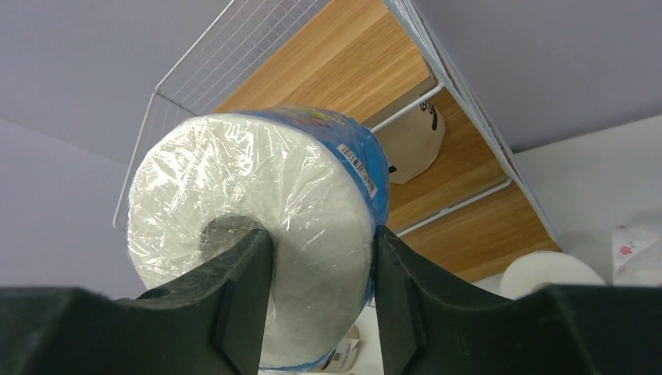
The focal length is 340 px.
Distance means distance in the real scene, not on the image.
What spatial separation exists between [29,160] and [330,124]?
2.355ft

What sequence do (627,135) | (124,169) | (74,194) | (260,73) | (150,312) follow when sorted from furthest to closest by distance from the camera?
(124,169) > (74,194) > (627,135) > (260,73) > (150,312)

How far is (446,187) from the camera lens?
0.358 metres

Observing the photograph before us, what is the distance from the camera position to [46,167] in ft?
2.059

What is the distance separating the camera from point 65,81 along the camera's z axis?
521 mm

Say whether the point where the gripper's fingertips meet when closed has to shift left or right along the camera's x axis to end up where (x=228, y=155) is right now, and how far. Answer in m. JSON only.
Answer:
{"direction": "left", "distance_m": 0.034}

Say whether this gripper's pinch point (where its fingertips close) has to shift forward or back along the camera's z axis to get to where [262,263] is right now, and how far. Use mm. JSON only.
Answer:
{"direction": "back", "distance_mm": 33}

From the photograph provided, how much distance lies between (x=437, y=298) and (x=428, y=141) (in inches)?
12.33

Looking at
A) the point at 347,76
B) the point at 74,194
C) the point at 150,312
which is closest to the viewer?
the point at 150,312

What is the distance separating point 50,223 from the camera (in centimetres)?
61.2

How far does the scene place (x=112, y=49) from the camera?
1.511 ft

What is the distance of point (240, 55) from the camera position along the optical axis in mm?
404

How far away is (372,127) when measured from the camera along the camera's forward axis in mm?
243

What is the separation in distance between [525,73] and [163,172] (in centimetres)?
46.5

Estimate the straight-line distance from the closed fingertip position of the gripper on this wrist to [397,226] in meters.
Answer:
0.249

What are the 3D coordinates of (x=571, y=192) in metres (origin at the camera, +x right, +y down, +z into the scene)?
(0.362, 0.008, 0.501)

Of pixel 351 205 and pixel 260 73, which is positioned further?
pixel 260 73

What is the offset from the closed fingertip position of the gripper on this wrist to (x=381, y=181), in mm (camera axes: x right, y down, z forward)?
(28, -21, 9)

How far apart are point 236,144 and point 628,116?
0.600 m

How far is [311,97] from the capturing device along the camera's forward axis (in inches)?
11.70

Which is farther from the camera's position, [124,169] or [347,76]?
[124,169]

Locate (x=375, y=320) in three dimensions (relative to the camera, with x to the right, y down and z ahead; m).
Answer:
(0.089, 0.251, 0.635)

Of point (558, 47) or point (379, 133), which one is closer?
point (379, 133)

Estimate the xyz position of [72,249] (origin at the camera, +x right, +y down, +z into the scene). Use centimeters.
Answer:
(-48.0, 11.7, 62.7)

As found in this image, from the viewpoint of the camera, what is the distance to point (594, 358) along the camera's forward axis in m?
0.030

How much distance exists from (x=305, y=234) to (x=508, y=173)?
0.267 meters

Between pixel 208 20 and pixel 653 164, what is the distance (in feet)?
1.986
